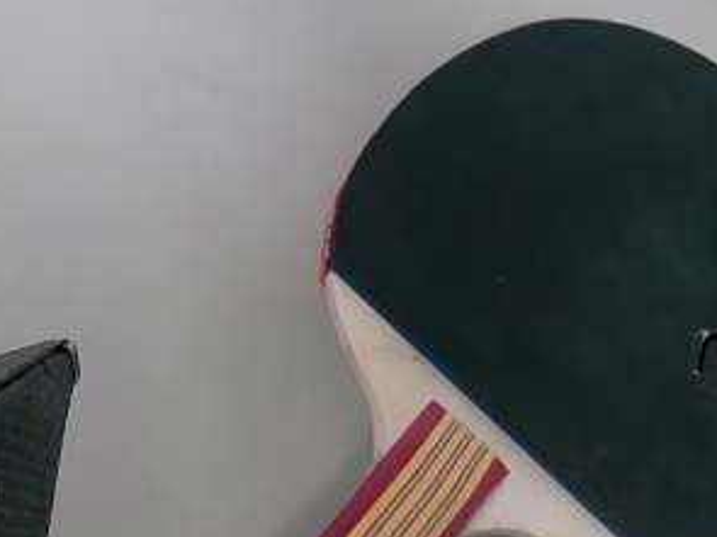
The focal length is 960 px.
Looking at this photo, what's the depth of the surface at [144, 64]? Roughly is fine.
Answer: 26 centimetres
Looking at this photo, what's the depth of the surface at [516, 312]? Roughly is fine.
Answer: 25 centimetres
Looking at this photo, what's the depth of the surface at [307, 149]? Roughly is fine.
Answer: 27 centimetres
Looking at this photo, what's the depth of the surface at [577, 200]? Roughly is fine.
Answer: 27 centimetres
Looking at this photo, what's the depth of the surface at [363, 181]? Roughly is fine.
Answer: 25 centimetres
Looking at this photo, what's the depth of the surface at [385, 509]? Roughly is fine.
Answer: 21 centimetres
